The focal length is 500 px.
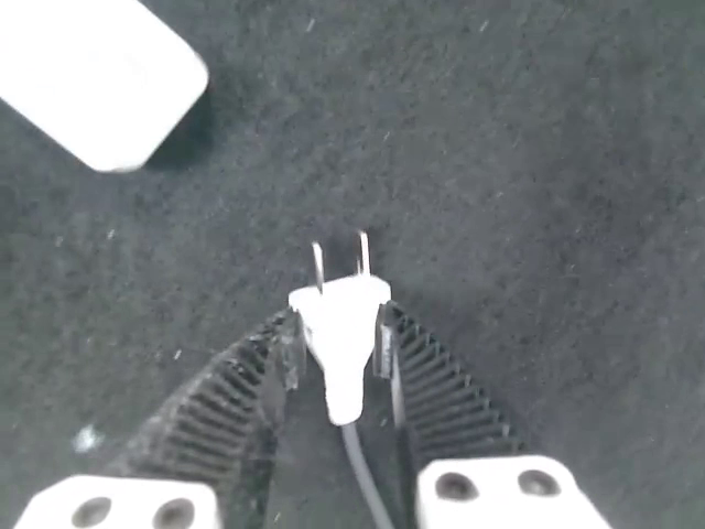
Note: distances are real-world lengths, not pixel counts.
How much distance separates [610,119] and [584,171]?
15mm

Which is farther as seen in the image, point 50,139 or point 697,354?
point 697,354

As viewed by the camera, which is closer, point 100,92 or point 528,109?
point 100,92

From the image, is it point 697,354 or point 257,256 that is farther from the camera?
point 697,354

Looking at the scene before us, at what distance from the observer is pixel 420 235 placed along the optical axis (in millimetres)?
133

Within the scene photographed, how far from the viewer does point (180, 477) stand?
78 mm

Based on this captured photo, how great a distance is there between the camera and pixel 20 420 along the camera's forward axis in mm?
126

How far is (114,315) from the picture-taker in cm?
12.5

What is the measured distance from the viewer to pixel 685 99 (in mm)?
137

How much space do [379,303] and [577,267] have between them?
61mm

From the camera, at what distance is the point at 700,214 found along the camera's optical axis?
0.476ft

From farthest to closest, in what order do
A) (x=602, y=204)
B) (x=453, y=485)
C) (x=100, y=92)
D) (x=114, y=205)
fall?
(x=602, y=204) > (x=114, y=205) > (x=100, y=92) > (x=453, y=485)

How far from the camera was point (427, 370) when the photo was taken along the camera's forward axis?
3.99 inches

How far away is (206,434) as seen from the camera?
0.282 feet

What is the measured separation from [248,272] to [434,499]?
0.244 ft

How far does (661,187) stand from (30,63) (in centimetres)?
15.6

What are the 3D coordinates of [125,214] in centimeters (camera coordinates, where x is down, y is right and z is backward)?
(-1.0, -5.3, -12.0)

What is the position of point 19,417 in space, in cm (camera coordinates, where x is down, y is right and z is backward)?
(4.0, -8.2, -12.6)

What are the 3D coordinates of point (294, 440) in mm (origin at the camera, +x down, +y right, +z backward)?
(51, -14, -140)

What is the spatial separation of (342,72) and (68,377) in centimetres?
10.1

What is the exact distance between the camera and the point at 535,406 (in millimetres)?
150

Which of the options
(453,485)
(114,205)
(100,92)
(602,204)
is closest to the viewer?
(453,485)
